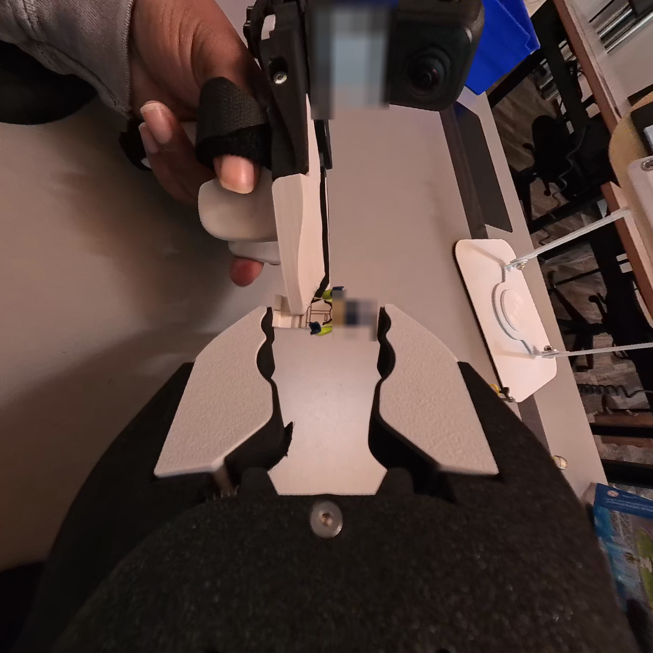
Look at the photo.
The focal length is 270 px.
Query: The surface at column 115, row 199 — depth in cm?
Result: Its depth is about 18.2 centimetres.
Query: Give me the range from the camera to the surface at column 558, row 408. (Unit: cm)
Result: I'd estimate 40.3 centimetres.
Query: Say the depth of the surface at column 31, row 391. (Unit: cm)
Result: I'd estimate 14.0 centimetres.
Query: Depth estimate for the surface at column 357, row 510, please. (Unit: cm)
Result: Maybe 5.1 centimetres.
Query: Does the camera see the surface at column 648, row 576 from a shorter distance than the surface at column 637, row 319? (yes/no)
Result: Yes
